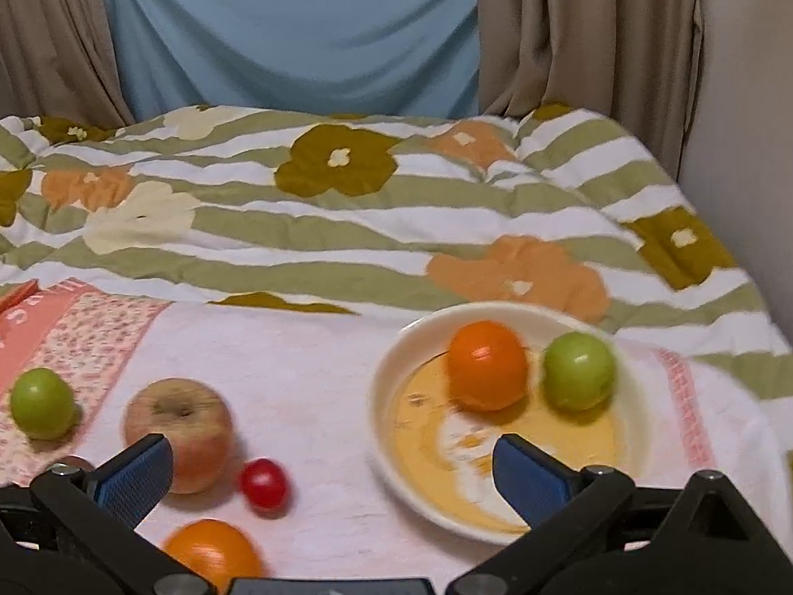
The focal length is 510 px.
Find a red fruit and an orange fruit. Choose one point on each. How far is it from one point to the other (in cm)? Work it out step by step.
Red fruit: at (262, 479), depth ≈ 29.3 cm
Orange fruit: at (486, 358), depth ≈ 31.8 cm
Offset in the image plane ≈ 15.7 cm
Depth offset = 31.8 − 29.3 = 2.5 cm
Distance = √(offset in the image plane² + depth offset²) = √(15.7² + 2.5²) = 15.9 cm
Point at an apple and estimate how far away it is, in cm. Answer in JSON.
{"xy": [578, 362], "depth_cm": 31.0}
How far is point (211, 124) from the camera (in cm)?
123.1
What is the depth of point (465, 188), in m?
0.865
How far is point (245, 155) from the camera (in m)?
1.099
